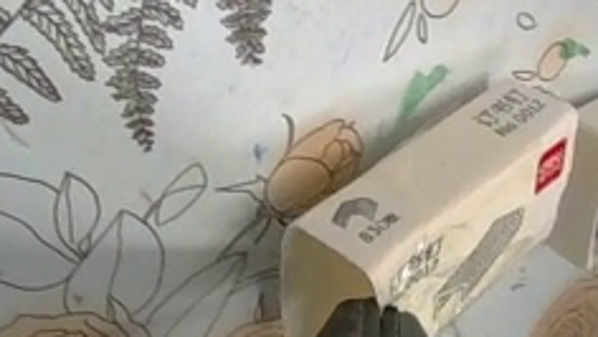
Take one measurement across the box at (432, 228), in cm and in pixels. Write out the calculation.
Physical size ≈ 6.0 cm
Edges: (286, 331), (574, 129)
Size in the image = sqrt((574 - 286)^2 + (331 - 129)^2) = 352 px
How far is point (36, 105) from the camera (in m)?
0.118
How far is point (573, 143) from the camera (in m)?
0.174
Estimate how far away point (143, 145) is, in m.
0.132
